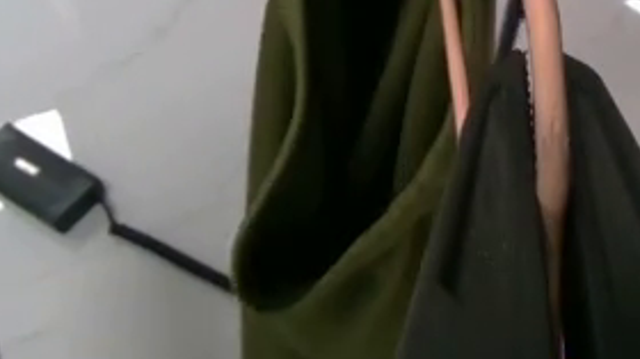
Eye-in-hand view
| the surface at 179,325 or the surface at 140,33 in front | the surface at 179,325 |
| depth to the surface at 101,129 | 5 ft |
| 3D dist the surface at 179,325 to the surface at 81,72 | 2 ft |
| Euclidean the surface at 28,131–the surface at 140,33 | 1 ft |
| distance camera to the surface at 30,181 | 4 ft |
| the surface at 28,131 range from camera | 5 ft |
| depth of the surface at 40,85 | 5 ft |
